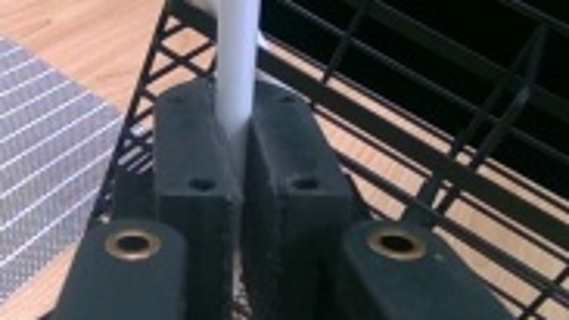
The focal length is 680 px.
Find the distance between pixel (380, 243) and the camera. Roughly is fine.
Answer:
0.08 meters
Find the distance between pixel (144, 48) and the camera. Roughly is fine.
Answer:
0.42 meters
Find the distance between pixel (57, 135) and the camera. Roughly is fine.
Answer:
0.32 meters
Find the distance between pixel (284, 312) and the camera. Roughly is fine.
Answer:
0.08 meters
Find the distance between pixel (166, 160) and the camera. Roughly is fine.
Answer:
0.08 meters
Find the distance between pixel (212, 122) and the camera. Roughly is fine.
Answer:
0.10 meters
